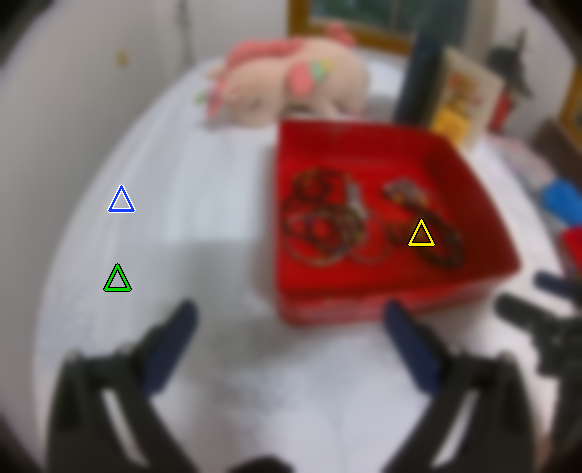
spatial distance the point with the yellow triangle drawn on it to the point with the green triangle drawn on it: 36.5 centimetres.
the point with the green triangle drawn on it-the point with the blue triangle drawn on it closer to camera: The point with the green triangle drawn on it.
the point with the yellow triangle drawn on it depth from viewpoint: 23.1 centimetres.
